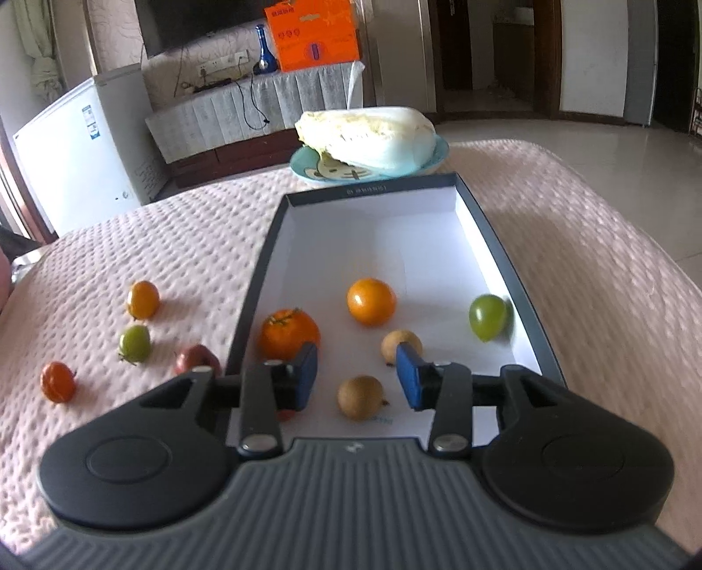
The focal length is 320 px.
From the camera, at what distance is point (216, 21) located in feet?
4.532

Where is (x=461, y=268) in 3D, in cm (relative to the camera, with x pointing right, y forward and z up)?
(8.5, 25.5, 0.1)

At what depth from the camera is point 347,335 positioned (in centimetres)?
22.0

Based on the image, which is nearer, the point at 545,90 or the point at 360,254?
the point at 360,254

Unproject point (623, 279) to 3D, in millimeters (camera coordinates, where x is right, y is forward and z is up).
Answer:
(235, 214, -9)

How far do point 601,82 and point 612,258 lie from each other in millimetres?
2753

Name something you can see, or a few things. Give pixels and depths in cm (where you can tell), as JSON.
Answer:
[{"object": "orange fruit", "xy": [371, 302], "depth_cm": 20.6}, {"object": "stemmed mandarin", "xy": [290, 333], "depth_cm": 19.0}, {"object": "blue plate", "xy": [307, 169]}, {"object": "brown longan", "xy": [361, 397], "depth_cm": 16.1}, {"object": "cabbage", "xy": [369, 140], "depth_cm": 35.3}]

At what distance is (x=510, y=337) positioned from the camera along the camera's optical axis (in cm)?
19.4

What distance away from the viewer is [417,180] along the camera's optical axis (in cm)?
30.4

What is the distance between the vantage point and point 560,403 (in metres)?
0.064

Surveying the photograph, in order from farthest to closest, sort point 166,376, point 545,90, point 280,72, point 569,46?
1. point 545,90
2. point 569,46
3. point 280,72
4. point 166,376

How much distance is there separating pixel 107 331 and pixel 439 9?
3.454 metres

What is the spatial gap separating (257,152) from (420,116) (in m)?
1.504

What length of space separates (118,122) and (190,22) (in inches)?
29.66

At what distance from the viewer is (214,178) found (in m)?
1.717

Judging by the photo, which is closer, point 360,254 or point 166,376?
point 166,376

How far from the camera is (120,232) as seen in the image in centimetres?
41.2

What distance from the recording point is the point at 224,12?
1.353 m
